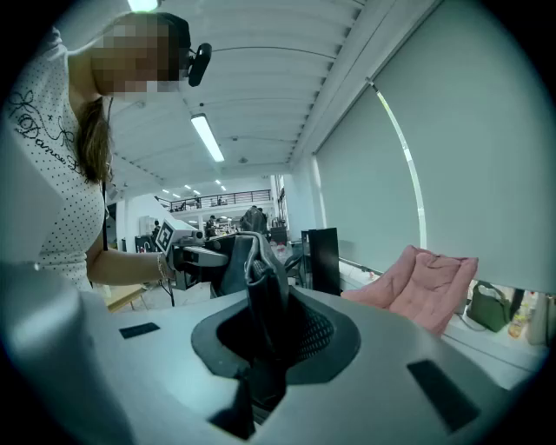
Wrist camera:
**Question:** Which has the larger distance to the camera, the spot at (x=295, y=134) or the spot at (x=358, y=273)?
A: the spot at (x=295, y=134) B: the spot at (x=358, y=273)
**Answer:** A

**Question:** From this vantage point, how far off is the spot at (x=189, y=142)?
A: 13.5ft B: 6.5ft C: 3.1ft
**Answer:** B

**Question:** How far does the spot at (x=322, y=258) lie from the point of view of this shot?
A: 7.5ft B: 5.3ft C: 10.4ft
**Answer:** B

**Question:** Is the spot at (x=308, y=162) in front of the spot at (x=366, y=200), as seen from the camera?
A: No B: Yes
**Answer:** A

**Question:** Distance, the spot at (x=189, y=142) to the spot at (x=308, y=162)?
A: 4.4ft B: 25.1ft C: 7.9ft D: 14.1ft
**Answer:** C

**Question:** Can you measure the spot at (x=322, y=258) to the spot at (x=393, y=158)?
A: 2.2ft B: 3.1ft C: 6.5ft D: 4.5ft
**Answer:** D

**Question:** Camera distance of the spot at (x=393, y=158)?
A: 0.9ft B: 2.0ft C: 1.3ft D: 3.1ft
**Answer:** D

